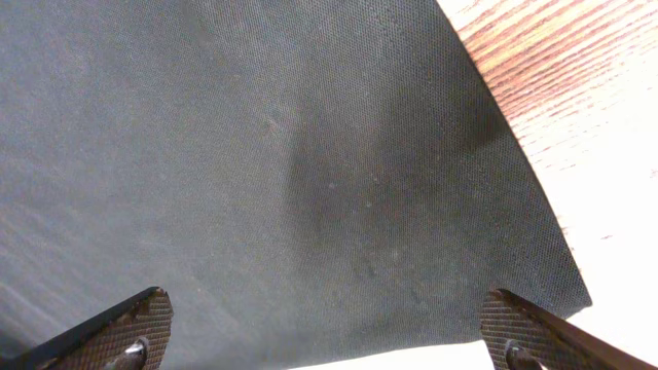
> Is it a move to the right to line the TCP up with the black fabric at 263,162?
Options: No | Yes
No
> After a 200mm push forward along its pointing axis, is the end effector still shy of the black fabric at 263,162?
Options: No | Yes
No
